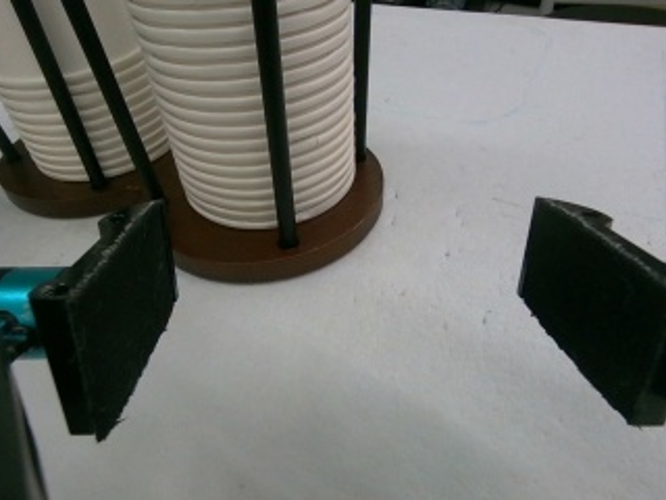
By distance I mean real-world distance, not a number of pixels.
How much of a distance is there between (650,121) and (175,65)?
246 millimetres

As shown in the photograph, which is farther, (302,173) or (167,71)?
(302,173)

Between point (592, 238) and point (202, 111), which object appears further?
point (202, 111)

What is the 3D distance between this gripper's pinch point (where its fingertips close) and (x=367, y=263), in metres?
0.065

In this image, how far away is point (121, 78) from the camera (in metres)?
0.193

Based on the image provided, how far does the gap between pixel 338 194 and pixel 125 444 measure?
0.115 m

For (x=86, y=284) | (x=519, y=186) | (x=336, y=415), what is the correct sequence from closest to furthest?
(x=86, y=284) < (x=336, y=415) < (x=519, y=186)

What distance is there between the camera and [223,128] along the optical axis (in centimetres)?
14.8

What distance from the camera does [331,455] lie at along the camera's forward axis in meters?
0.121

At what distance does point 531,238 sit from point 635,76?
260mm

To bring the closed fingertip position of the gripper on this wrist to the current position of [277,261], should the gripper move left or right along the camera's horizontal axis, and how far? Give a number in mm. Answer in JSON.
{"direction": "left", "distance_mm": 24}

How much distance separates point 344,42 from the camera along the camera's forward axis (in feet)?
0.504

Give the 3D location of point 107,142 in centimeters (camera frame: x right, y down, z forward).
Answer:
(-10.3, -4.9, 20.1)

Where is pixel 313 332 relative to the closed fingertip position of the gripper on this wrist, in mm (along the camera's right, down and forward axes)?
(-10, 21, 39)

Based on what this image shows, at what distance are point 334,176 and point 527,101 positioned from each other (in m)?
0.161

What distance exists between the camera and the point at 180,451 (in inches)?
4.85

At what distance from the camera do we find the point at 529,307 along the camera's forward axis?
10.6 centimetres

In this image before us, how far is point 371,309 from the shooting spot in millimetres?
159

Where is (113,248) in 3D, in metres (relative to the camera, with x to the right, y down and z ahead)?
(-0.038, 0.000, 0.076)

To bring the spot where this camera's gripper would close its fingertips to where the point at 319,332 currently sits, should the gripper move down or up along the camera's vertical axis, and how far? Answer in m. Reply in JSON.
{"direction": "down", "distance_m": 0.021}

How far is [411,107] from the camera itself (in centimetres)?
27.3

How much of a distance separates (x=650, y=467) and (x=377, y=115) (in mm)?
209

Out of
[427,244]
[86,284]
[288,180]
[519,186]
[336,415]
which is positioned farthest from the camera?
[519,186]

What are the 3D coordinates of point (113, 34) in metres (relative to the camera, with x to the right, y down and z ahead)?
(-0.093, -0.091, 0.185)

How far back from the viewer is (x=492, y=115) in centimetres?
26.1

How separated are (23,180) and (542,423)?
23.8 centimetres

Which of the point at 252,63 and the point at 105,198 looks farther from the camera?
the point at 105,198
